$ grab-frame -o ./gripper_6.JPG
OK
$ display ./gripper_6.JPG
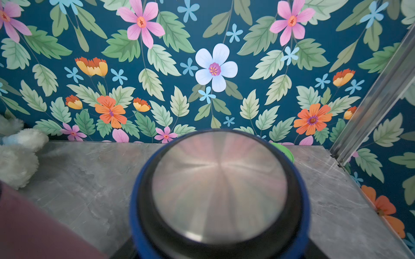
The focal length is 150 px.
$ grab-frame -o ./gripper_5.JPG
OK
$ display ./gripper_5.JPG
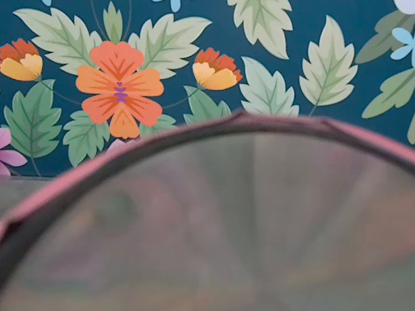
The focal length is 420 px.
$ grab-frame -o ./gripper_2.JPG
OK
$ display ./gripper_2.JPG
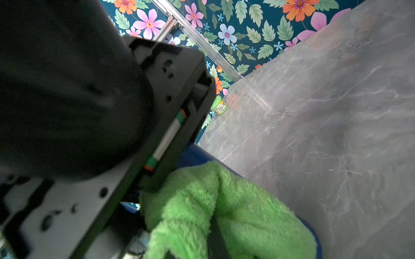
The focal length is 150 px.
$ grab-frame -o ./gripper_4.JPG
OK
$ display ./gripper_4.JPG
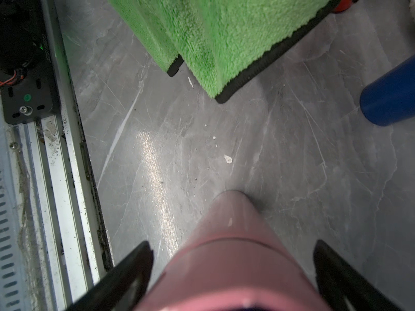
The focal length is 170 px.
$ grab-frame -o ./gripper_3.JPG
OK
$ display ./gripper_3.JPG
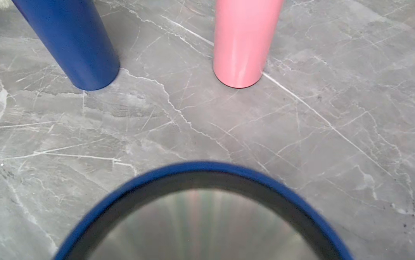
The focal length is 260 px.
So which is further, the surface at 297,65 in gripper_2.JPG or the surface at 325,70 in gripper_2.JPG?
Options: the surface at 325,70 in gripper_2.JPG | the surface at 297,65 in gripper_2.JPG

the surface at 297,65 in gripper_2.JPG

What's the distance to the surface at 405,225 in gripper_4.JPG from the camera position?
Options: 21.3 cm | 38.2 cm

21.3 cm

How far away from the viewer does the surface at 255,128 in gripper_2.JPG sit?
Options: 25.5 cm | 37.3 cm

37.3 cm

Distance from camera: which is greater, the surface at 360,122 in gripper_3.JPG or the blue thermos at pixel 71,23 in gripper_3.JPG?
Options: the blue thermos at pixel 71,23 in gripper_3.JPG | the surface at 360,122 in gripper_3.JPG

the surface at 360,122 in gripper_3.JPG

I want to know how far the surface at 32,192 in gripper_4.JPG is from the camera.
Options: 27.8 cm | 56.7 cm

27.8 cm

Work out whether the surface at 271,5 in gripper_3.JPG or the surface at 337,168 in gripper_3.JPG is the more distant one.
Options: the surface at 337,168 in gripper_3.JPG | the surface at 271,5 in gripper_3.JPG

the surface at 337,168 in gripper_3.JPG

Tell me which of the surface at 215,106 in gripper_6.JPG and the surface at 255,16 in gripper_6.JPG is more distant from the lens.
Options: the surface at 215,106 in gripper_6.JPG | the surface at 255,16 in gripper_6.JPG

the surface at 215,106 in gripper_6.JPG

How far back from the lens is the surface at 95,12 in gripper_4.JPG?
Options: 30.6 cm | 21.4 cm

30.6 cm

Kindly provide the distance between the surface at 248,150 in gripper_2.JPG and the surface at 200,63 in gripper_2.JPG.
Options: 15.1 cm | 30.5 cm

30.5 cm

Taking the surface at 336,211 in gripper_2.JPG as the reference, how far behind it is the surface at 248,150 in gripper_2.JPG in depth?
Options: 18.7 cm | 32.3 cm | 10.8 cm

18.7 cm

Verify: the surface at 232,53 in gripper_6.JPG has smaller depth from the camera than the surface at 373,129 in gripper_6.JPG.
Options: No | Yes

Yes

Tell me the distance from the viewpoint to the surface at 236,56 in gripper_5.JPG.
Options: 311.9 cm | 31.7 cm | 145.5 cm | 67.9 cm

31.7 cm

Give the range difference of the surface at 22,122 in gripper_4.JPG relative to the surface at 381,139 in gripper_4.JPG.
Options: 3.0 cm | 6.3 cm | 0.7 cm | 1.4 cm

6.3 cm

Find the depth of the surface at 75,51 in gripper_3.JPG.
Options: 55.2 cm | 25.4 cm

25.4 cm

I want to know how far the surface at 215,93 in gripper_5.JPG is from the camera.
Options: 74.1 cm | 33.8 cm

33.8 cm

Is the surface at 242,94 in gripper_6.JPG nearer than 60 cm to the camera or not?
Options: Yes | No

Yes

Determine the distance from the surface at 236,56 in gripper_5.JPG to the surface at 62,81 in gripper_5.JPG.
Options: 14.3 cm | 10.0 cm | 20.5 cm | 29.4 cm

14.3 cm

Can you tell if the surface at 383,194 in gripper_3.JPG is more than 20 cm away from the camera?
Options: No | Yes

Yes

